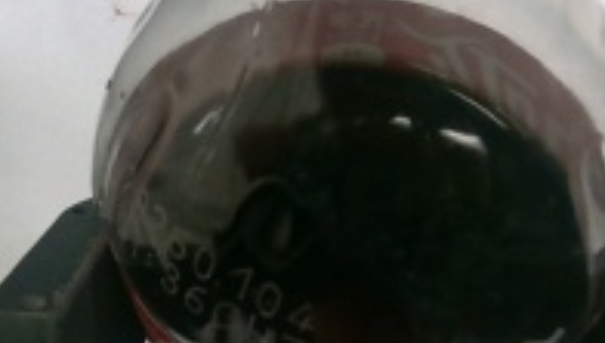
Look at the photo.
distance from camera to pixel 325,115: 6.8 centimetres
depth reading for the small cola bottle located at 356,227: 6.8 centimetres
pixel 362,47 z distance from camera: 6.9 centimetres
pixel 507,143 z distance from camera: 7.0 centimetres
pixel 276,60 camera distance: 7.0 centimetres
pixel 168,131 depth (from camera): 7.5 centimetres
